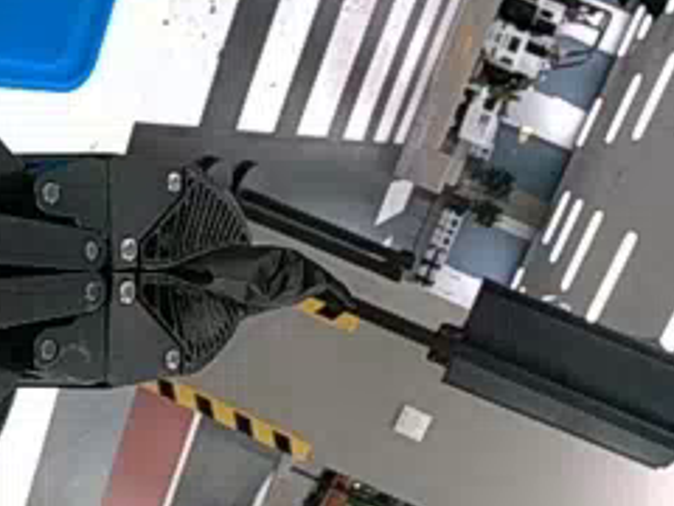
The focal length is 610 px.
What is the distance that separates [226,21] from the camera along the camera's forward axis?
2181 millimetres

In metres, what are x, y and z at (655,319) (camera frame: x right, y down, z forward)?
(2.414, 0.501, 4.282)

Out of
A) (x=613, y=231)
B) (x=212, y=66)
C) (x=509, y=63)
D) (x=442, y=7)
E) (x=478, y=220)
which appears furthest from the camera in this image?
(x=478, y=220)

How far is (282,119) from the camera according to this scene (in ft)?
9.83

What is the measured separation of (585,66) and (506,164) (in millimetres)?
2346

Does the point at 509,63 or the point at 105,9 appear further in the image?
the point at 509,63

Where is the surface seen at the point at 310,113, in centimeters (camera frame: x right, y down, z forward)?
(-12.6, -73.8, 331.8)

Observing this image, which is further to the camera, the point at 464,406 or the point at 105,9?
the point at 464,406

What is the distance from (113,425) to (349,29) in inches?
88.70

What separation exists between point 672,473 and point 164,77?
7.547 feet

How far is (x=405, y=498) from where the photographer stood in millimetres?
2461

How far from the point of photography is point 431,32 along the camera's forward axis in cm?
522.5

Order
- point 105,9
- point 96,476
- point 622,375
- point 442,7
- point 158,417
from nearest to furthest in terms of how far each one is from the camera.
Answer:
1. point 105,9
2. point 622,375
3. point 96,476
4. point 158,417
5. point 442,7

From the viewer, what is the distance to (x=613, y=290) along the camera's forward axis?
5689mm

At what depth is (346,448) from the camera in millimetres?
2508

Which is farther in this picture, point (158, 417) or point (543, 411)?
point (158, 417)

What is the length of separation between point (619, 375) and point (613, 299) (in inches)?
175.26

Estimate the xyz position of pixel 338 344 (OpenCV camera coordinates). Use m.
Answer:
(0.014, 0.364, 2.444)

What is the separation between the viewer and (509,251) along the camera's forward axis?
12071mm

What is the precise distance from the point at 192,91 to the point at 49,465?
1.46m

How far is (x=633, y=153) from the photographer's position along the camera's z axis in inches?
286.64

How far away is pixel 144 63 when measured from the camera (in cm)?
58.3

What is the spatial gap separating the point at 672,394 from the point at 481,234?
35.694 ft
